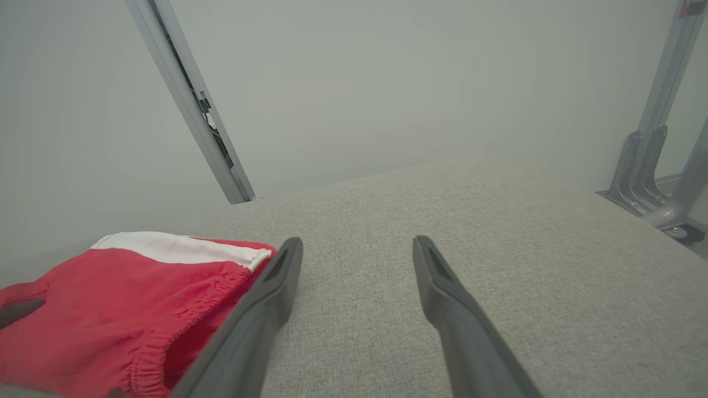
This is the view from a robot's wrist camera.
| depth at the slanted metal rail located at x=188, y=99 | 56 cm. |
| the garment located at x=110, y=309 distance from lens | 20 cm. |
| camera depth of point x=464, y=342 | 7 cm. |
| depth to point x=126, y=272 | 24 cm. |
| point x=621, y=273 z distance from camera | 17 cm. |
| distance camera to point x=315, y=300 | 20 cm. |
